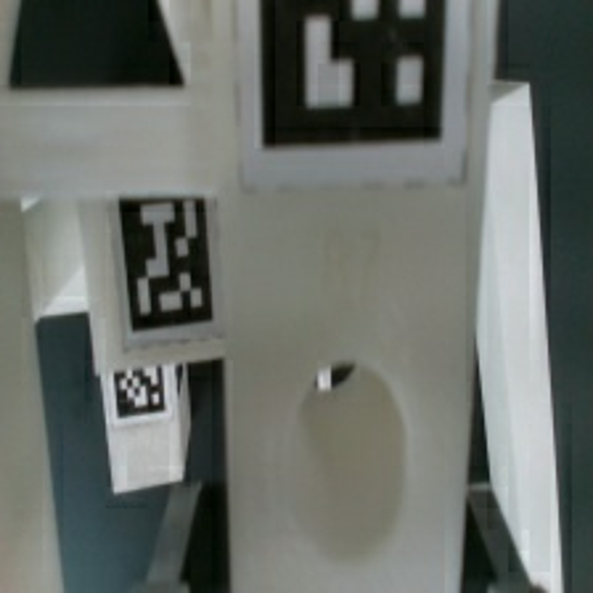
Please tell me the depth of the point at <75, 67> as seen from the camera. I need it in millimeters.
188

Give me the depth of the point at <546, 454>. I need it in millimeters.
202

What's the z-distance of the point at <570, 364> from the camera, in millimeters?
227

I want to know how far the point at <570, 364> is from the point at <546, 454>. I need it in millimeters.
43

the depth at the point at <88, 215>, in millimeters?
101

Give me the direct distance from the point at <575, 321> to the point at <107, 419>. I need it in millimeters.
235

How far from the camera would you say the point at <59, 525> is, in millimeters?
221

